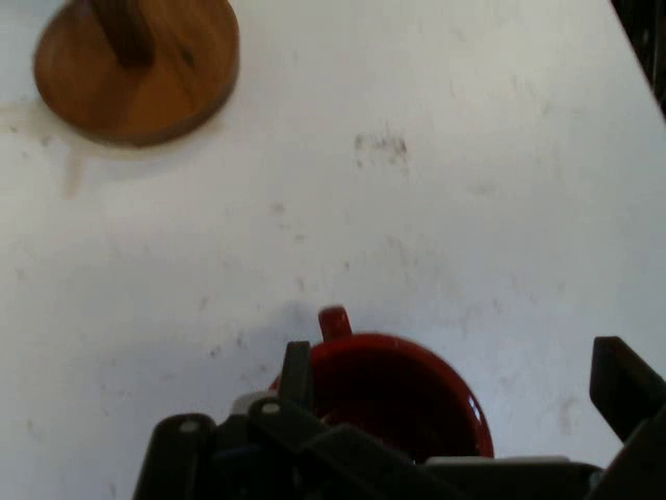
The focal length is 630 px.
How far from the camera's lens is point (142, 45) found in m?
0.439

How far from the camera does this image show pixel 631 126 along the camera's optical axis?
0.404m

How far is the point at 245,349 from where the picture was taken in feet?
1.199

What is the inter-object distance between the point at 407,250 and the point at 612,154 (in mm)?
143

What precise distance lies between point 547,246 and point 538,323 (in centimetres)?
4.9

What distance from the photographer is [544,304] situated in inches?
14.17

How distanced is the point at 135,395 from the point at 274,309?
9.1 centimetres

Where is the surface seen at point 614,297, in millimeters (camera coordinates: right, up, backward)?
(158, -27, -358)

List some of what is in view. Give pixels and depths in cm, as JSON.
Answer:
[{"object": "red mug", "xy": [401, 391], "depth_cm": 32.0}]

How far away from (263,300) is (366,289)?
62 mm

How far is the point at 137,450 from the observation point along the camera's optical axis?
347 millimetres

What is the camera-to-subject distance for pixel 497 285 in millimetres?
367

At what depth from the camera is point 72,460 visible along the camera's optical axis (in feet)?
1.143

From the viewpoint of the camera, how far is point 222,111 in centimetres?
44.1

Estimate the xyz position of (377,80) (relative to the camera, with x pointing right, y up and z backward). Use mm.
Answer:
(30, 118, -440)

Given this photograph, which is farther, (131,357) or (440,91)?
(440,91)

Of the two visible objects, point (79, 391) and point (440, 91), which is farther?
point (440, 91)
